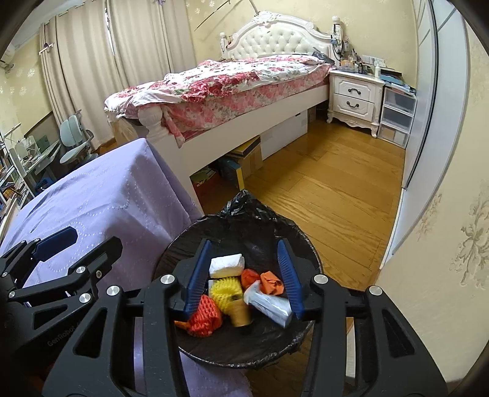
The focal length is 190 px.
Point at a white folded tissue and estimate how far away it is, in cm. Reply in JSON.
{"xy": [227, 265], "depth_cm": 32.2}
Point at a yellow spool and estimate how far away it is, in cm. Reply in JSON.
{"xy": [240, 316], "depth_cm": 25.9}
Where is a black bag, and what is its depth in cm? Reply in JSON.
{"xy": [241, 201], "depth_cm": 34.3}
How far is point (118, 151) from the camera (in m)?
0.356
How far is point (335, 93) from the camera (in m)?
1.420
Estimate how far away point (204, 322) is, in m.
0.239
